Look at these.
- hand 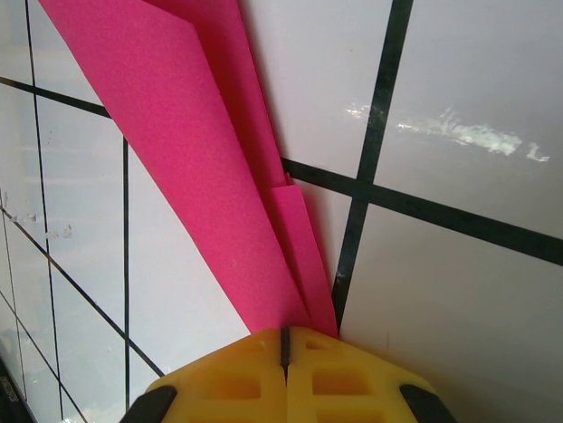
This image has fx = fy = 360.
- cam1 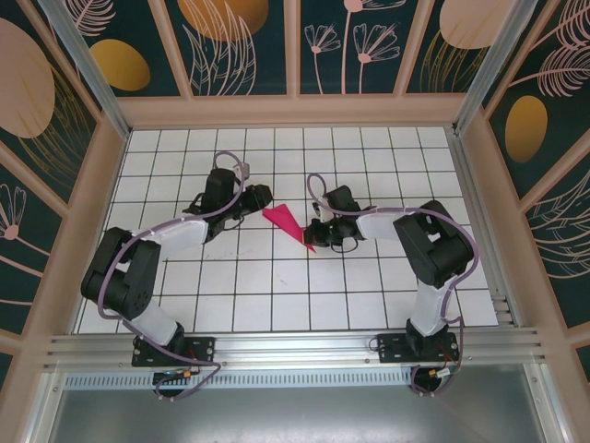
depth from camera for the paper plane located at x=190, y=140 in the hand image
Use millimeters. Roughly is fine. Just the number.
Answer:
87
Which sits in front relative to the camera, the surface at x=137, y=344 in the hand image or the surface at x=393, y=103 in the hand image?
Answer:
surface at x=393, y=103 in the hand image
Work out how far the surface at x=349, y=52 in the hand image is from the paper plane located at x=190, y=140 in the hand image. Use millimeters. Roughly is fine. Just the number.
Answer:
42
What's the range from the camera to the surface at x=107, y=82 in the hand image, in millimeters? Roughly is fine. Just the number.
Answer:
100
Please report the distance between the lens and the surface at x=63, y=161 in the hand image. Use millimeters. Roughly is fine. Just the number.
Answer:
180
